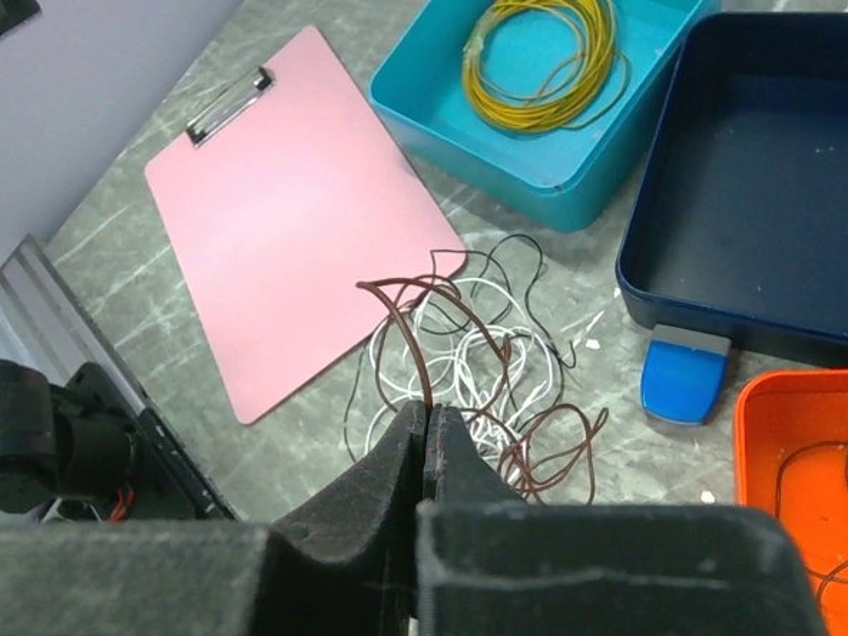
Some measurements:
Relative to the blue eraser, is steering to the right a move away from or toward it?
toward
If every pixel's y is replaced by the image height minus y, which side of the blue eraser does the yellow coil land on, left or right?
left
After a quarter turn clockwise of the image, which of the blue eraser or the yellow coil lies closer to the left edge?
the blue eraser
